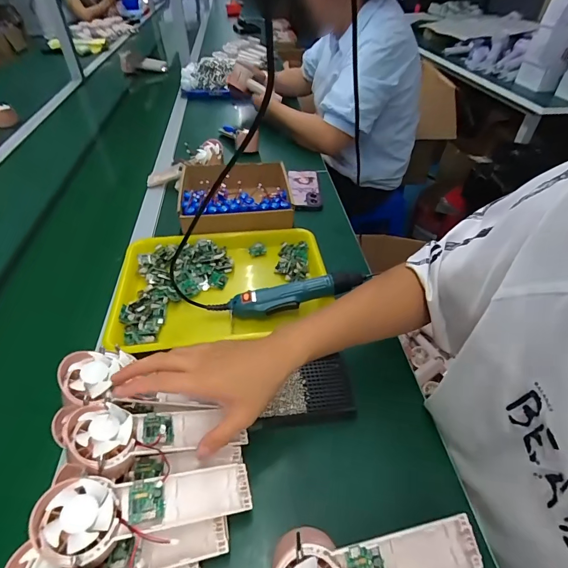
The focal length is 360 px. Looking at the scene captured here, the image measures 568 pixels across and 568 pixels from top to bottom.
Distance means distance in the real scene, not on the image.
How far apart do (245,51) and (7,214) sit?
119.0 centimetres

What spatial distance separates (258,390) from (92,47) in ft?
6.271

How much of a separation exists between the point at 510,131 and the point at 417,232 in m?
0.976

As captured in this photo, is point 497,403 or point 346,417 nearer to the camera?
point 497,403

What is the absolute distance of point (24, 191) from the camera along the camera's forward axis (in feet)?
4.075

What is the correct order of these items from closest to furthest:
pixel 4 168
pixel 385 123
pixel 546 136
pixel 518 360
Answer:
1. pixel 518 360
2. pixel 385 123
3. pixel 4 168
4. pixel 546 136

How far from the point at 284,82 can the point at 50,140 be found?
2.863 feet

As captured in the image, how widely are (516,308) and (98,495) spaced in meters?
0.369

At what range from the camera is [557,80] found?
4.297 feet

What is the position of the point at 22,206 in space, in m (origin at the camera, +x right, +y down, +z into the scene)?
(-0.931, -0.275, 1.249)

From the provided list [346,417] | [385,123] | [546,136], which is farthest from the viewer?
[546,136]

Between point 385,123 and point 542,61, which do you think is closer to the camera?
point 385,123

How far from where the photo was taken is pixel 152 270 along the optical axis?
1.947 ft

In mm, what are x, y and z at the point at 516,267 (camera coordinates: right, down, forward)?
(173, -13, 266)

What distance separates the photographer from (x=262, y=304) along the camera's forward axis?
0.528 meters

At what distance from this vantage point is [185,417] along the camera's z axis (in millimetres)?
393

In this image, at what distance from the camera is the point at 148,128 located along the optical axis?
4.875ft

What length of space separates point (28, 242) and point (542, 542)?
1.573 metres

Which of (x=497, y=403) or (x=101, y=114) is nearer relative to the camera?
(x=497, y=403)

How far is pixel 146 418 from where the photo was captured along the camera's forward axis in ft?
1.225

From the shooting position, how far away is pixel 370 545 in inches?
11.68

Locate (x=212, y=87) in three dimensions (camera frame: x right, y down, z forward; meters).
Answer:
(-0.248, -0.682, 1.221)

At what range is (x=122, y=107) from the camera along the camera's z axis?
1404mm
